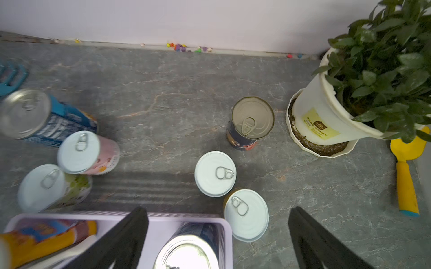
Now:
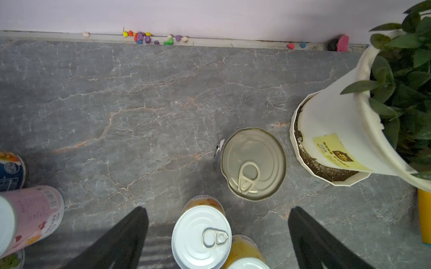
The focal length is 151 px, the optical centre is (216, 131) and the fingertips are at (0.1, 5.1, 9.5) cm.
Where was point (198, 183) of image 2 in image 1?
[213, 148]
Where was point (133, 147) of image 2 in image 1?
[169, 119]
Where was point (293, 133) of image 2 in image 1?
[288, 117]
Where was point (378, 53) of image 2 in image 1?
[334, 50]
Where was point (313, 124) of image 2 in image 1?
[301, 106]
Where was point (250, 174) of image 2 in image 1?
[250, 123]
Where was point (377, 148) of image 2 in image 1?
[332, 106]
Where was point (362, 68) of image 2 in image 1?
[324, 59]
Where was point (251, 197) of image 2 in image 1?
[250, 138]
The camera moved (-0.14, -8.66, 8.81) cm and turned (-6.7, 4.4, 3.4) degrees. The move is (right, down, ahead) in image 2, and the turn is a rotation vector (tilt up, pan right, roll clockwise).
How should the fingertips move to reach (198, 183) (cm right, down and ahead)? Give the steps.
In image 1: (213, 148)
Lens distortion: small
Corrected for the turn = (213, 148) rotated by (6.7, -4.4, -3.4) degrees = (202, 131)
Parallax in y = 131 − 183 = -52 px
Pixels from centre = 131 − 131 = 0 px
Depth = (focal length × move down − pixels from centre × move ahead) / parallax = (151 × (-8.66) − 0 × 8.81) / (-52) = (-1307.66 − 0) / (-52) = -1307.66 / (-52) = 25.1 cm
Right of the camera ≈ -3.0 cm
Down from the camera ≈ 8.2 cm
Offset = (right, down, depth) − fingertips = (-3.0, 8.2, 25.1) − (0.1, 5.1, 9.5) = (-3.1, 3.1, 15.6) cm
Between the fingers? no
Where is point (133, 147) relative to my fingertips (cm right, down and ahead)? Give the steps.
In image 1: (169, 119)
Lens distortion: small
Corrected for the turn = (169, 119) rotated by (6.7, -4.4, -3.4) degrees = (154, 104)
Parallax in y = 104 − 147 = -43 px
Pixels from centre = 104 − 131 = -27 px
Depth = (focal length × move down − pixels from centre × move ahead) / parallax = (151 × (-8.66) − (-27) × 8.81) / (-43) = (-1307.66 − (-237.87)) / (-43) = -1069.79 / (-43) = 24.9 cm
Right of the camera ≈ -13.6 cm
Down from the camera ≈ 2.5 cm
Offset = (right, down, depth) − fingertips = (-13.6, 2.5, 24.9) − (0.1, 5.1, 9.5) = (-13.7, -2.6, 15.4) cm
Between the fingers? no
